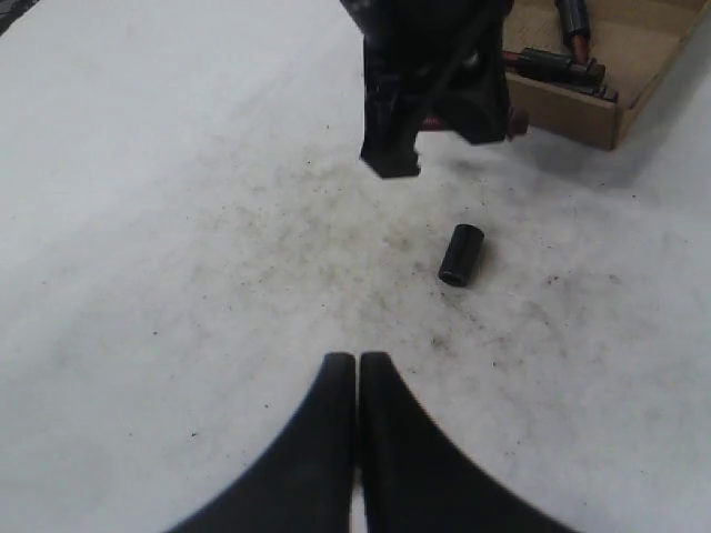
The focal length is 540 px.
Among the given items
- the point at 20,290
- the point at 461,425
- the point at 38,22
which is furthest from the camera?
the point at 38,22

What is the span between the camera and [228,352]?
1.130 ft

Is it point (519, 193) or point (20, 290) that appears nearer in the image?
point (519, 193)

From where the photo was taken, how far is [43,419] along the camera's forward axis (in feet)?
1.18

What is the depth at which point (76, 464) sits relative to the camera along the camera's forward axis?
33.7 centimetres

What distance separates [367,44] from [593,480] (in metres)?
0.22

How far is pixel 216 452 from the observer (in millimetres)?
314

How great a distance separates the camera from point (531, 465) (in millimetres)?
265

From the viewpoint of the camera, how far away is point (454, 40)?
230 millimetres

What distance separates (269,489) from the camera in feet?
0.22

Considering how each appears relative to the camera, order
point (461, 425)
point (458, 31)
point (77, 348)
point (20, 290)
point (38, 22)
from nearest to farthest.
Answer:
point (458, 31) < point (461, 425) < point (77, 348) < point (20, 290) < point (38, 22)

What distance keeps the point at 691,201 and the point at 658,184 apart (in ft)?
0.06

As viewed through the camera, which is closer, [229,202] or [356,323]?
[356,323]

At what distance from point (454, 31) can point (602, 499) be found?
0.22 meters

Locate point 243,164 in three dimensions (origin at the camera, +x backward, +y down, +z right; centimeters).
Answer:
(-42.2, -5.9, -8.7)

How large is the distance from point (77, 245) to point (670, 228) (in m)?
0.41

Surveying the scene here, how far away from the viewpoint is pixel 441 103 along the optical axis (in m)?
0.27

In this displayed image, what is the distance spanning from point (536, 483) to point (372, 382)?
20.1 centimetres

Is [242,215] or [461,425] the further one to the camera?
[242,215]

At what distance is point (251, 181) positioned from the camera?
0.41 m

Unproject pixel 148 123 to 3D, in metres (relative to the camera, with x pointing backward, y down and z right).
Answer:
(-0.483, -0.103, -0.183)

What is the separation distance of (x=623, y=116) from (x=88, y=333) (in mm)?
373

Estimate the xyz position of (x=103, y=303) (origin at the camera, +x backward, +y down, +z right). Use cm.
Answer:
(-39.4, 4.5, -18.2)
